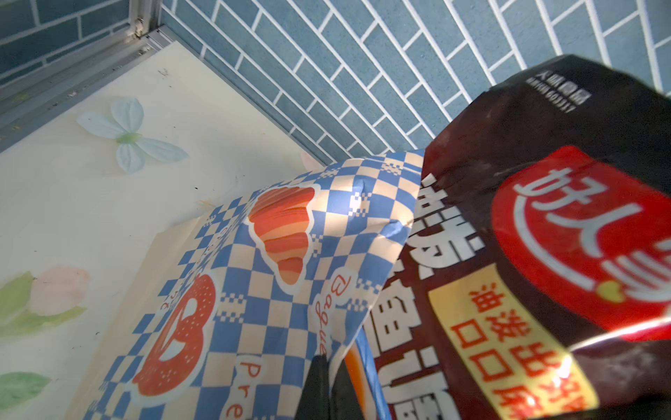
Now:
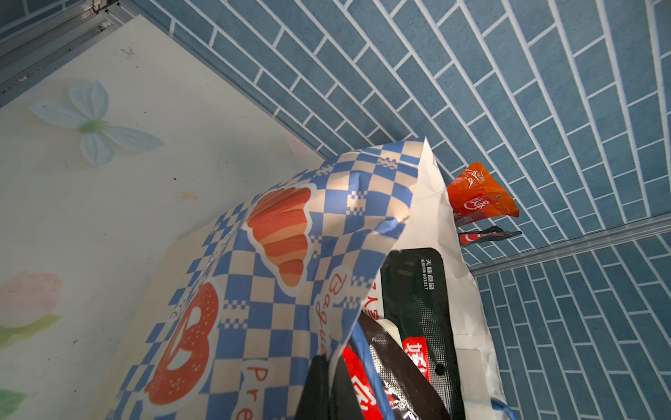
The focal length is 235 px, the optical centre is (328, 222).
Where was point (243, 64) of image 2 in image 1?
[264, 86]
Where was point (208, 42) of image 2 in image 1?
[234, 66]
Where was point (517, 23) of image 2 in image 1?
[522, 60]
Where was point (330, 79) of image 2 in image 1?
[344, 103]
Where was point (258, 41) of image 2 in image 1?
[280, 67]
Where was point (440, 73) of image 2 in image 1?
[448, 102]
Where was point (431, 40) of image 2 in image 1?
[441, 72]
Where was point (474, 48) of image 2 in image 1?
[482, 80]
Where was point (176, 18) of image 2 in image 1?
[207, 44]
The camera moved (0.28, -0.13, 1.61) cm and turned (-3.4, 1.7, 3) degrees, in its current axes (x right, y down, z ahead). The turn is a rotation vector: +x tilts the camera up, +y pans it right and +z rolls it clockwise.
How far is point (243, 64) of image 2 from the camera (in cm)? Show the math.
Match in image 1: (264, 86)
Lens distortion: small, but non-square pixels can throw off triangulation
Estimated depth ~ 45.6 cm
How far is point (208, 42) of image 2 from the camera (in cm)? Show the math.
Match in image 1: (234, 66)
Lens distortion: small, but non-square pixels can throw off triangulation
Estimated depth ~ 43.7 cm
